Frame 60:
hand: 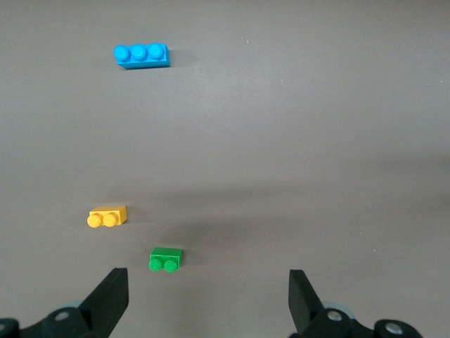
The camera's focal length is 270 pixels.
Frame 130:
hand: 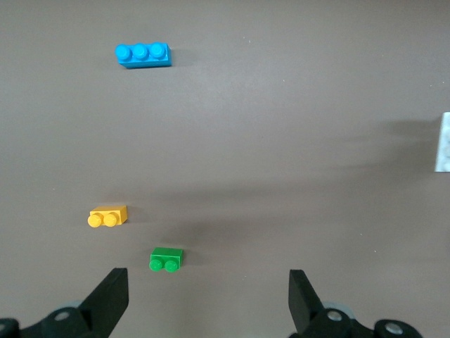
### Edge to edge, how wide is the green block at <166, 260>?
66 millimetres

